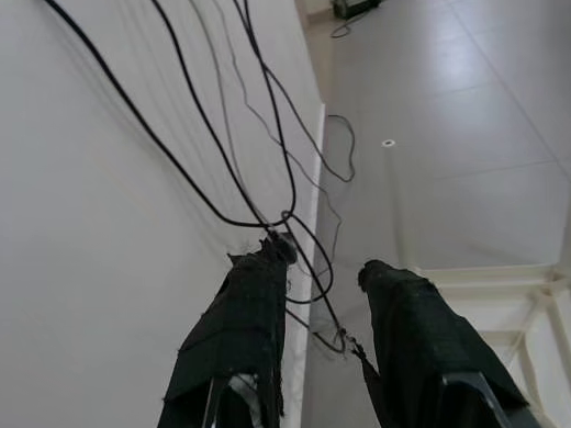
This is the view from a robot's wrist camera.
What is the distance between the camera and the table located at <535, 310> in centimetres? That's 89.7 cm.
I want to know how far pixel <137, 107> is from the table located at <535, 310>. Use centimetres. It's about 84.2 cm.
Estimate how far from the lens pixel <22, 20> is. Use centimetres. 33.1 cm from the camera.
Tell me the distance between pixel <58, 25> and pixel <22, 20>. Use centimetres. About 3.7 cm.
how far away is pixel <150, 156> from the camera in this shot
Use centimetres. The depth is 46.9 cm.
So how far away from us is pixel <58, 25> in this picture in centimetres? Close to 36.5 cm.
